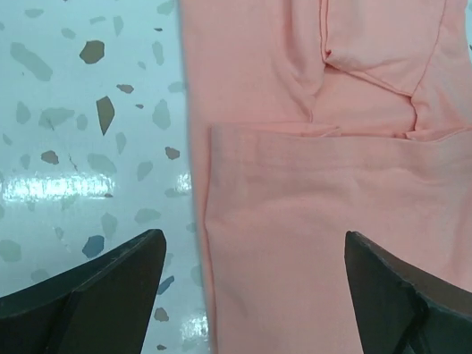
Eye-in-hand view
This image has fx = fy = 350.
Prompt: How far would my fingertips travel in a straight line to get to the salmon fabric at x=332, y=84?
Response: 18.9 cm

